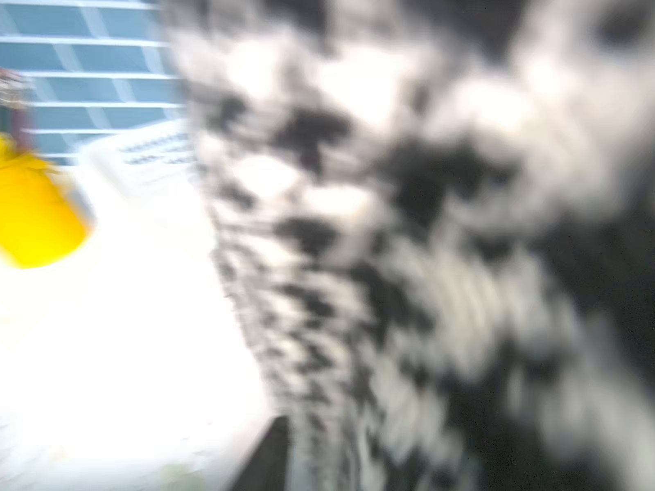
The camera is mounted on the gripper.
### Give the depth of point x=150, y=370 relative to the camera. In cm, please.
25.9

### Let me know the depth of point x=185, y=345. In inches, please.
10.9

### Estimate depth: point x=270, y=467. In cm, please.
6.6

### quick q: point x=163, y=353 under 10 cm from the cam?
No

